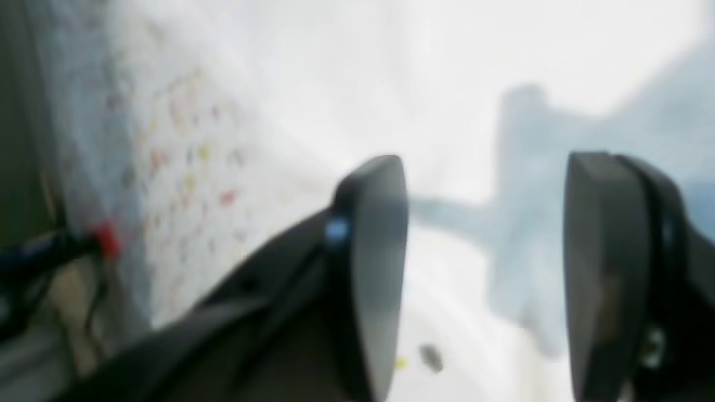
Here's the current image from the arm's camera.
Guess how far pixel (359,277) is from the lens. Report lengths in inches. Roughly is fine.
4
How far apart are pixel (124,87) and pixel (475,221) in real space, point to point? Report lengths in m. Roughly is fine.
0.31
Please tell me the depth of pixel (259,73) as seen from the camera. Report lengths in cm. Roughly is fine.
26
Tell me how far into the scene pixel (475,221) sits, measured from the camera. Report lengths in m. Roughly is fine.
0.18
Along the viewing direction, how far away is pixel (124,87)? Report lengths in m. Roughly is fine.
0.43
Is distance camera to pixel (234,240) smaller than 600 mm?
yep
